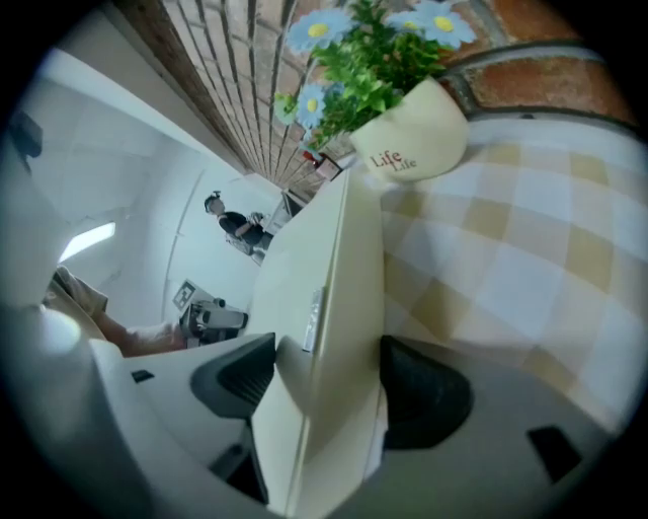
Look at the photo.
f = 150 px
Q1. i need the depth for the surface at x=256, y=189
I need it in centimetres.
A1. ~223.5 centimetres.

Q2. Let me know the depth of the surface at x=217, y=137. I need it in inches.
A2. ~29.7 inches.

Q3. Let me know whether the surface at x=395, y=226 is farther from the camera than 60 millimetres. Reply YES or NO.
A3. YES.

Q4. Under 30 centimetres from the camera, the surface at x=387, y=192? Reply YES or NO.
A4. YES.

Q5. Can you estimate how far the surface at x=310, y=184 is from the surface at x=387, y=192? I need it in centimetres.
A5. ~85.4 centimetres.

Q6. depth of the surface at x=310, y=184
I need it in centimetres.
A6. ~91.2 centimetres.

